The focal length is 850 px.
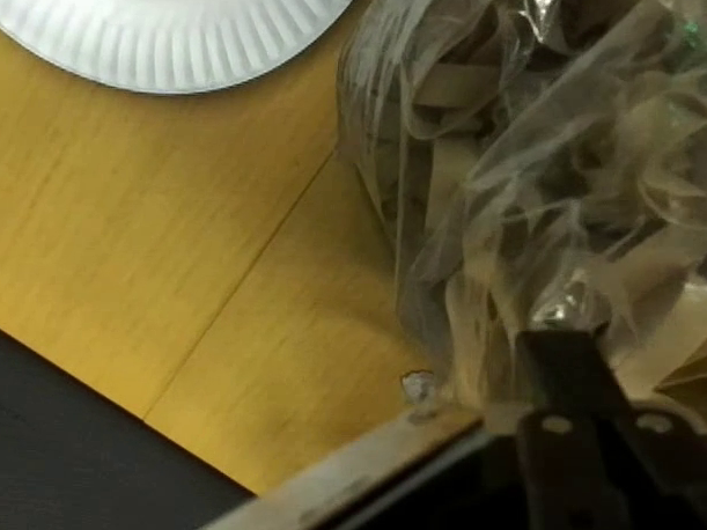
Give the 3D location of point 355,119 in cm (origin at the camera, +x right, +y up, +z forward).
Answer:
(0.1, 5.5, 32.5)

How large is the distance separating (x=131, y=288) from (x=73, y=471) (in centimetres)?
12.8

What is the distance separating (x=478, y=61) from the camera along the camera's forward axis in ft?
0.836

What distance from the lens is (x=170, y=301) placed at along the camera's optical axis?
0.463m

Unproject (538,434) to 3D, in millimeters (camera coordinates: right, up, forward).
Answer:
(25, -23, 113)

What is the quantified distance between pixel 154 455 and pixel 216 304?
0.113 metres

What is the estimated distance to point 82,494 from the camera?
1.683 feet

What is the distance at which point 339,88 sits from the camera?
1.201ft

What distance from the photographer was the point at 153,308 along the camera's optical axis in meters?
0.467

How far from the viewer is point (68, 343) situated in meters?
0.489

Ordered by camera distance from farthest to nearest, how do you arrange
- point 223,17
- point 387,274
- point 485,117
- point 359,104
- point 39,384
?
point 39,384
point 387,274
point 223,17
point 359,104
point 485,117

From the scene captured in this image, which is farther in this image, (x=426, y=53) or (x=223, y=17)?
(x=223, y=17)

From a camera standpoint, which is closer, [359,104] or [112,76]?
[359,104]

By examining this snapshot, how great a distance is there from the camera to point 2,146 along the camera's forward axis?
0.444m

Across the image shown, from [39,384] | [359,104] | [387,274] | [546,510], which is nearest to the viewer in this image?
[546,510]

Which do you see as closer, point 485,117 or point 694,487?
point 694,487

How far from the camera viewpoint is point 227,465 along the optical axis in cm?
50.2

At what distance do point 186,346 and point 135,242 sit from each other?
0.064m

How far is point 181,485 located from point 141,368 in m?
0.078

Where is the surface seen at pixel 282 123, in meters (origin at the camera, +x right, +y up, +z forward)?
(-0.032, 0.066, 0.403)

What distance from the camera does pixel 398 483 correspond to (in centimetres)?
10.8

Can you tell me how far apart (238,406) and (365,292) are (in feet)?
0.356

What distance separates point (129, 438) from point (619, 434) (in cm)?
43.1
